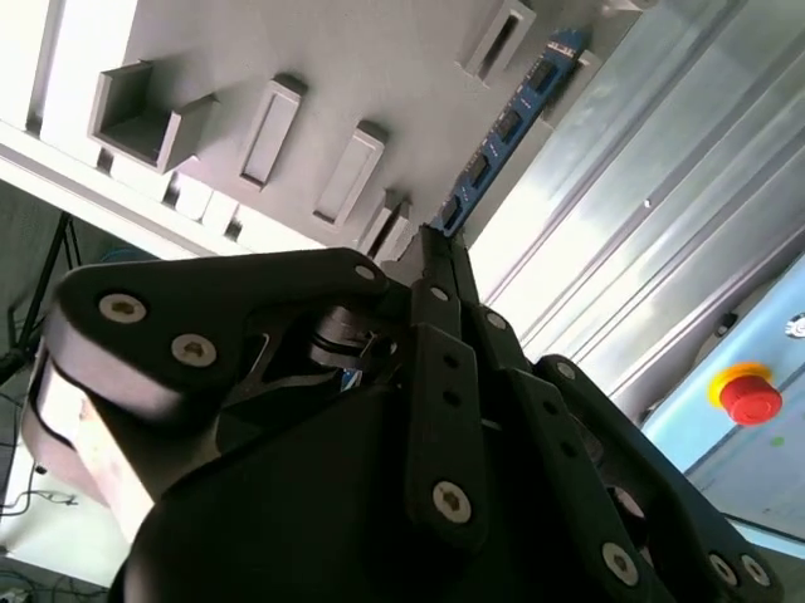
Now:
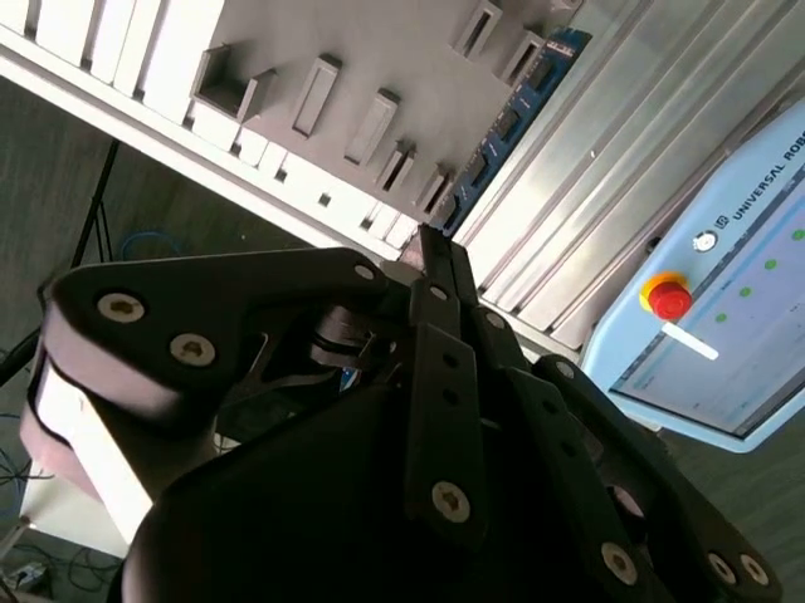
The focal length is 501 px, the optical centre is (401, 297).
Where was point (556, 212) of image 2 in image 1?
[597, 279]
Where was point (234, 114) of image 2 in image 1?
[153, 162]
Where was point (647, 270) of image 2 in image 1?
[718, 359]
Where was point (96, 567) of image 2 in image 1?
[80, 592]
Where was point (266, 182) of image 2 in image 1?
[213, 241]
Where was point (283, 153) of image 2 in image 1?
[233, 205]
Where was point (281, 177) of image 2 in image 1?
[233, 233]
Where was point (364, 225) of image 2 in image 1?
hidden
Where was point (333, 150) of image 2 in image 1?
[299, 202]
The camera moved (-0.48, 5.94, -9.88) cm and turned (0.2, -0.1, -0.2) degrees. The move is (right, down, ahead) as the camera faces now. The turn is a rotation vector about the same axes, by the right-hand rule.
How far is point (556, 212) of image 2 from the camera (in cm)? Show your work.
Same point in image 1: (597, 279)
Lens distortion: small
Corrected for the turn = (597, 279) rotated by (-0.2, 0.1, 0.2) degrees = (598, 281)
Disparity in y = 281 - 212 = 69 px
Pixels from centre = 281 - 297 = -16 px
Depth = (focal length · move down - pixels from centre · move ahead) / disparity = (501 · 5.94 - (-16) · (-9.88)) / 69 = (2975.94 - 158.08) / 69 = 2817.86 / 69 = 40.8 cm
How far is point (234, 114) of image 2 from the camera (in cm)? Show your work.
Same point in image 1: (153, 162)
Lens distortion: small
Corrected for the turn = (153, 162) rotated by (-0.2, 0.1, 0.2) degrees = (155, 163)
Disparity in x = 155 - 234 = -79 px
Pixels from centre = 155 - 401 = -246 px
Depth = (focal length · move right - pixels from centre · move ahead) / disparity = (501 · (-0.48) - (-246) · (-9.88)) / (-79) = (-240.48 - 2430.48) / (-79) = -2670.96 / (-79) = 33.8 cm
